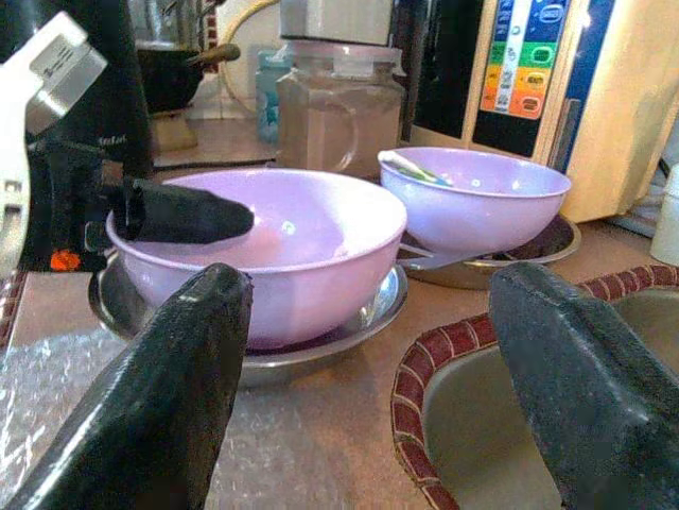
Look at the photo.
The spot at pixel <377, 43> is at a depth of 428 mm.
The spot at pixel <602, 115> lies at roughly 328 mm from the camera.
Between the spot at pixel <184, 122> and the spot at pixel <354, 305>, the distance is 527 mm.
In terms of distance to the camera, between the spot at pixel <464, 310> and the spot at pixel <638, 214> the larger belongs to the spot at pixel <638, 214>.
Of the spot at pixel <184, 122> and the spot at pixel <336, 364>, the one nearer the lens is the spot at pixel <336, 364>.
